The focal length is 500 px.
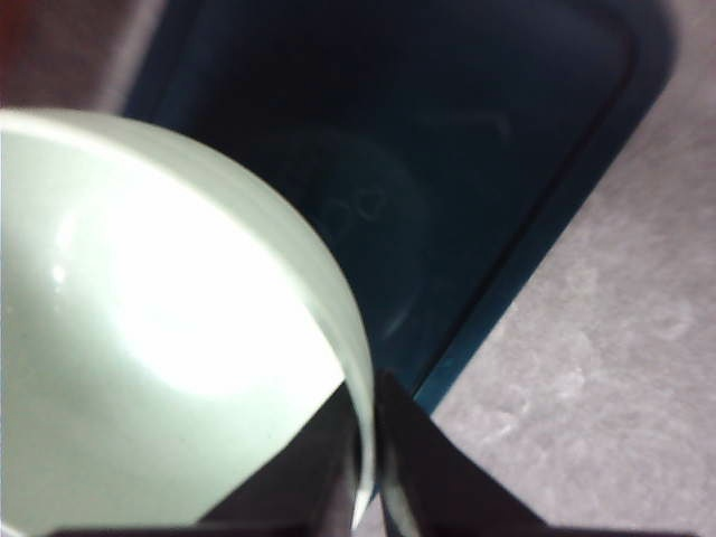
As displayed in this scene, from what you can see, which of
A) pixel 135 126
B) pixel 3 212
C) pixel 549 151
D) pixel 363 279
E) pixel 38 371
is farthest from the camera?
pixel 363 279

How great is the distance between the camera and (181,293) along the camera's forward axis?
0.485 ft

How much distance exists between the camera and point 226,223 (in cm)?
8.0

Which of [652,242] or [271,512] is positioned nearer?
[271,512]

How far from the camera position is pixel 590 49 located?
154 mm

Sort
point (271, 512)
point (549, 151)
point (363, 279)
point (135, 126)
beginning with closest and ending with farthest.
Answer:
1. point (271, 512)
2. point (135, 126)
3. point (549, 151)
4. point (363, 279)

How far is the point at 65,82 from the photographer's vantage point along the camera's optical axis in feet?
0.609

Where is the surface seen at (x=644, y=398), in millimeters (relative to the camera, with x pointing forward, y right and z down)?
(184, 100, 48)

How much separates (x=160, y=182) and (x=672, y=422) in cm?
19.0

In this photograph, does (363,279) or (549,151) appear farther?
(363,279)

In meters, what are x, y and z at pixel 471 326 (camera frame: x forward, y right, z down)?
(0.184, 0.038, 0.021)

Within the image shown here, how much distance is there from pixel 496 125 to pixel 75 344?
0.475 feet

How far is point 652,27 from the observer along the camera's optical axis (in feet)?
0.489

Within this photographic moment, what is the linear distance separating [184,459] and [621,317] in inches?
5.91

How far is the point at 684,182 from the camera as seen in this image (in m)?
0.163

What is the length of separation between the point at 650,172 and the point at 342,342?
0.419 feet

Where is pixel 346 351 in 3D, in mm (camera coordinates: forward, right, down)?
(92, -4, 15)

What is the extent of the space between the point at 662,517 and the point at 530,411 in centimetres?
6.7

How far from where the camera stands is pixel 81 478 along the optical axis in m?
0.140

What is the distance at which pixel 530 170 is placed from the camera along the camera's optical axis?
0.546 ft

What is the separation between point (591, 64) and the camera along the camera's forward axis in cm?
15.5

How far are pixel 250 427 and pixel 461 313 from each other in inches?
3.21

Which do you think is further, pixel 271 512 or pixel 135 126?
pixel 135 126
